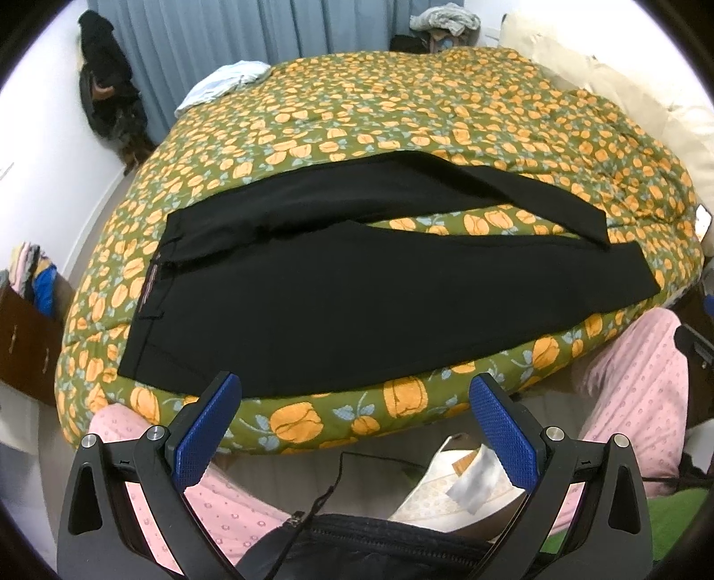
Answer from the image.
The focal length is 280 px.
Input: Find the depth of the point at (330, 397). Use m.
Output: About 0.268 metres.
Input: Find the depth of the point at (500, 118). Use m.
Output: About 0.623 metres.
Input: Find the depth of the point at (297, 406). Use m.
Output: About 0.263 metres.
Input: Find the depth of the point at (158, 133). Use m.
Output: About 1.783 metres.
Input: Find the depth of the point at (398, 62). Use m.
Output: About 1.044 metres.
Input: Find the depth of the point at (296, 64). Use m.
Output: About 1.084 metres.
